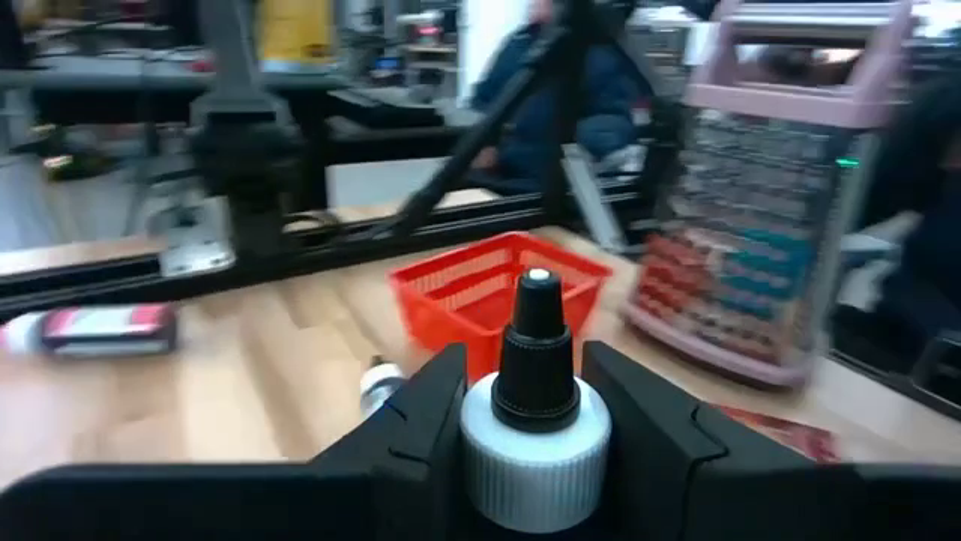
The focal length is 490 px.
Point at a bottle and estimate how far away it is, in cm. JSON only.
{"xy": [125, 329], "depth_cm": 33.5}
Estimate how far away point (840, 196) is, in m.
0.302
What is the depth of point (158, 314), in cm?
34.7
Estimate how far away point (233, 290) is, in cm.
44.1
